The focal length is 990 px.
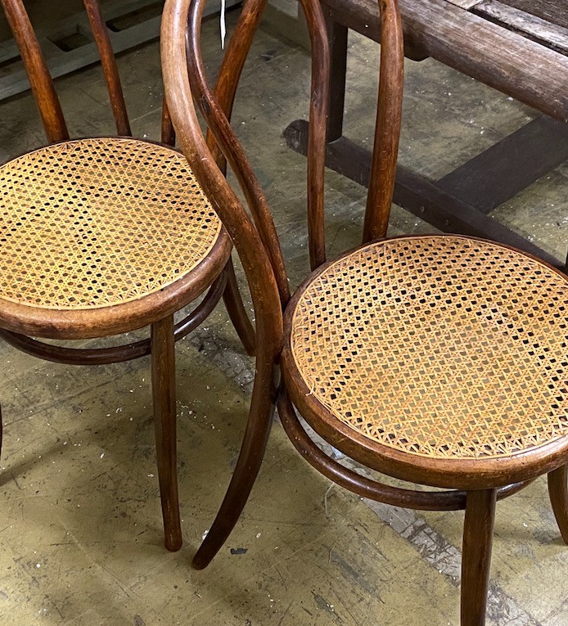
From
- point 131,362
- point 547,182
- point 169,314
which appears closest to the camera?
point 169,314

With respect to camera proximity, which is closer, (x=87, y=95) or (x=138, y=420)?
(x=138, y=420)

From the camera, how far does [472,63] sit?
59.3 inches

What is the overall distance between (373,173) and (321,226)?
0.37 ft

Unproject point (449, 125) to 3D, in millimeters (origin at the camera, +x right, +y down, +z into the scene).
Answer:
(420, -475, 2478)

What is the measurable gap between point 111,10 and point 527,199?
131 cm

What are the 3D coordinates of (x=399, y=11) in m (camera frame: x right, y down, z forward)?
(0.17, -0.44, 1.42)

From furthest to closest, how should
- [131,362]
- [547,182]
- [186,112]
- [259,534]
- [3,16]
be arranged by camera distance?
[3,16] > [547,182] > [131,362] > [259,534] > [186,112]

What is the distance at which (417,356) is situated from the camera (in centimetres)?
127

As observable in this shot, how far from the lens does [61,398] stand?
186cm

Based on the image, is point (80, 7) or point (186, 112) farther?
point (80, 7)

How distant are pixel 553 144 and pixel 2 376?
4.31 ft

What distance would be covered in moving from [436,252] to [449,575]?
53cm

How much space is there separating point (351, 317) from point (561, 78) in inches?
18.7

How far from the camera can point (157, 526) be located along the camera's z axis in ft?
5.44

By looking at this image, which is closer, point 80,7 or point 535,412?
point 535,412

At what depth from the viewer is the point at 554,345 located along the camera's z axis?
4.19ft

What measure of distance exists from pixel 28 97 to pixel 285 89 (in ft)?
2.26

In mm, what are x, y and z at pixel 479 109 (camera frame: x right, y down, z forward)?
(507, -529, 2533)

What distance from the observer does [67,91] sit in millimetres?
2609

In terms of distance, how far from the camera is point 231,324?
6.63 ft

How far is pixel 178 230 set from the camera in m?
1.45

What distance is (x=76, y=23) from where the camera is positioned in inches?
108
